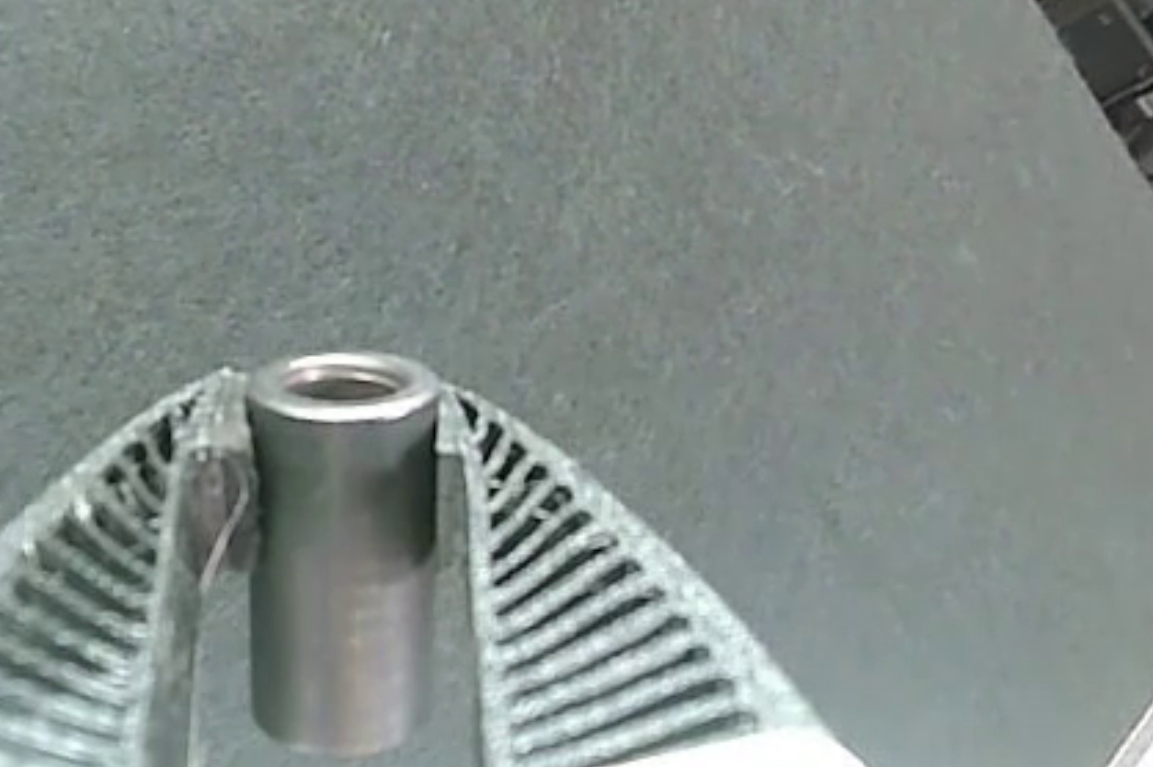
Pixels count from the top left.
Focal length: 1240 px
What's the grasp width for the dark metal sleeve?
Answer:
1.8 cm
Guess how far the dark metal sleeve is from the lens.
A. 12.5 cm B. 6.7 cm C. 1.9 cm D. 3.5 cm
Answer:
A. 12.5 cm
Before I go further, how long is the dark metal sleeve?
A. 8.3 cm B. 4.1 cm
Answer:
B. 4.1 cm
